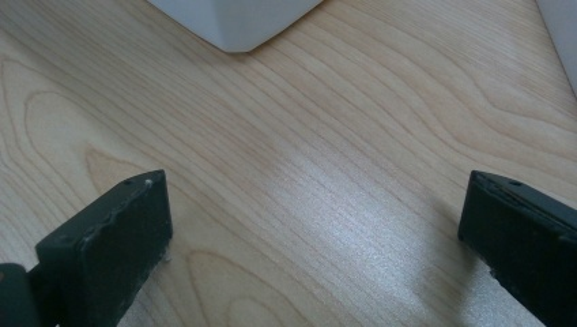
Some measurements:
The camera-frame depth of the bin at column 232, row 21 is 11.2cm.
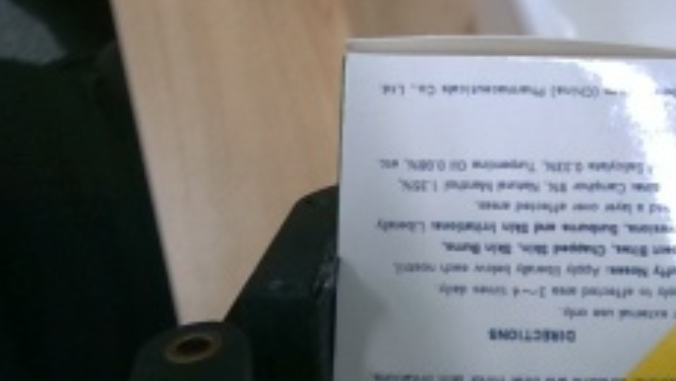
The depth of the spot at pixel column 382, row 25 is 30.9cm.
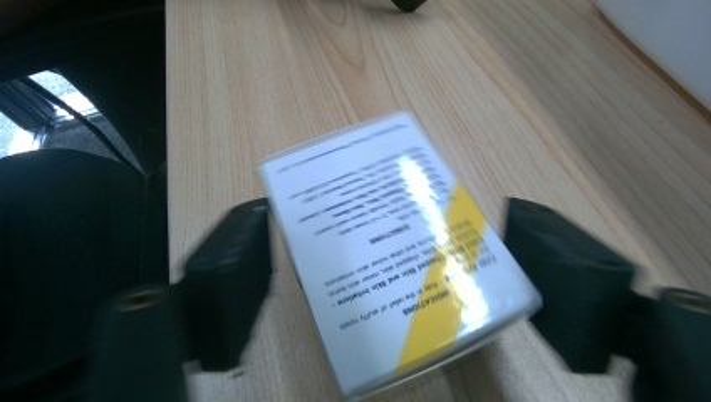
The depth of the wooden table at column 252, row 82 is 18.8cm.
